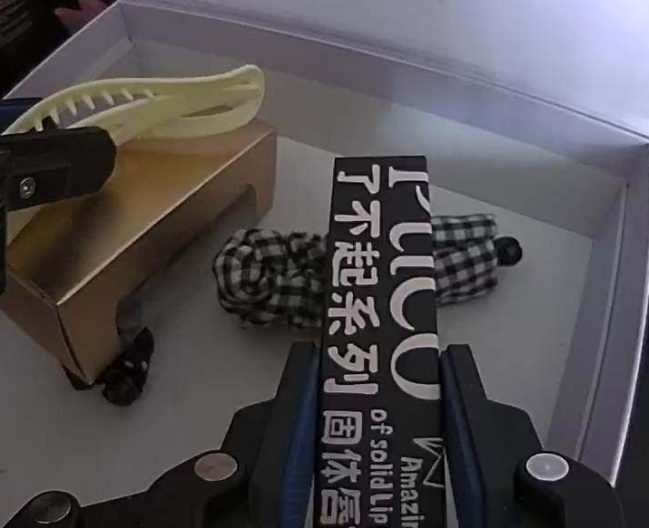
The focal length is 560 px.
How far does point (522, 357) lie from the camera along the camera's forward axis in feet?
0.565

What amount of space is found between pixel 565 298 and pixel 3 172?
174 mm

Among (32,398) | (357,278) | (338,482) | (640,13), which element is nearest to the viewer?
(338,482)

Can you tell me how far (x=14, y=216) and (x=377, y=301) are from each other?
94 millimetres

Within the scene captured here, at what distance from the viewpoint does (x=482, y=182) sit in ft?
0.652

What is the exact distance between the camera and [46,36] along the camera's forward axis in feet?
0.885

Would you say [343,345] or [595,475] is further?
[343,345]

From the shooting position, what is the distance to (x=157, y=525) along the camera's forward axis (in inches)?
2.68

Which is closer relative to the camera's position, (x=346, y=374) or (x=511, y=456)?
(x=511, y=456)

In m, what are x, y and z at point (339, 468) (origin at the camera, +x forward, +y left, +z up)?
(0.101, -0.002, -0.039)

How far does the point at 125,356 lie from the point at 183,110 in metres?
0.075

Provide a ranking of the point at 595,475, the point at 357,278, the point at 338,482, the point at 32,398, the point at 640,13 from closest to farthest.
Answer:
the point at 595,475 < the point at 338,482 < the point at 357,278 < the point at 640,13 < the point at 32,398

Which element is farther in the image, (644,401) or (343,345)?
(644,401)

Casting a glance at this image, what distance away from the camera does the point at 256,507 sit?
75 millimetres

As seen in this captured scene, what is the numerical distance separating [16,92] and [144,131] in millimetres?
73

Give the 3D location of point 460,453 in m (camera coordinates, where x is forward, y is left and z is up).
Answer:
(0.087, -0.022, -0.032)

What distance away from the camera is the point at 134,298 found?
152mm

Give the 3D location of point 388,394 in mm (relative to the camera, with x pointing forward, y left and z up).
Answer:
(109, -12, -26)

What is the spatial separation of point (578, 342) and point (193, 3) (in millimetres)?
188

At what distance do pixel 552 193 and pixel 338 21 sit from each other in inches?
3.84

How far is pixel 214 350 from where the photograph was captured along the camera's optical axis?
0.592 ft

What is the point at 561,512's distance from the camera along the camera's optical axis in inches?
2.63

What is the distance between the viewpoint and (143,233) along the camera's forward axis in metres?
0.145
